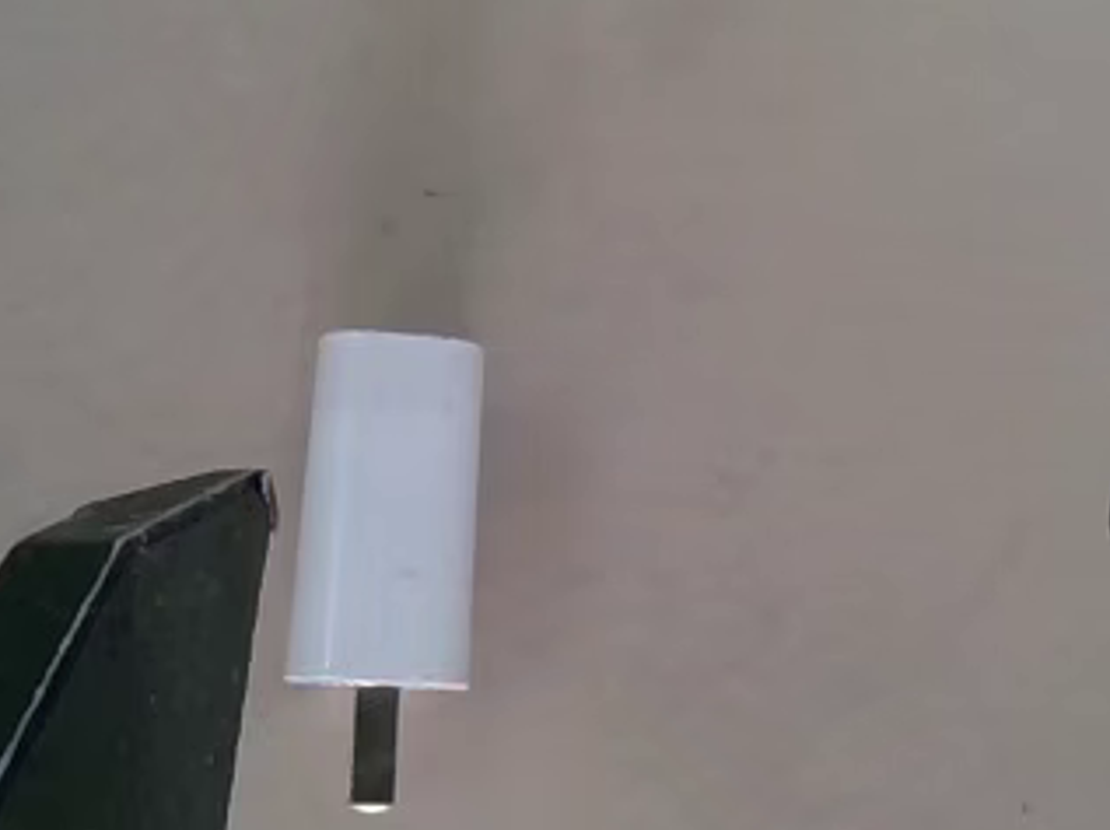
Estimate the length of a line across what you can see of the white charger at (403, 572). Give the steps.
True span ≈ 2.2 cm
Endpoints: (299, 565), (470, 578)
Apparent span = √((470 - 299)² + (578 - 565)²) = 171 px
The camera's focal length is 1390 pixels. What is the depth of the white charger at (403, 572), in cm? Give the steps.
Distance from the camera = focal length × true span / apparent span = 1390 × 2.2 / 171 = 17.9 cm
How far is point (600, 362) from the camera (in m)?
0.214
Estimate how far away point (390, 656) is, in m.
0.171
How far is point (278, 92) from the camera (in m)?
0.216
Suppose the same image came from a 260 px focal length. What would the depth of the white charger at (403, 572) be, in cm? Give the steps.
Distance from the camera = focal length × true span / apparent span = 260 × 2.2 / 171 = 3.3 cm
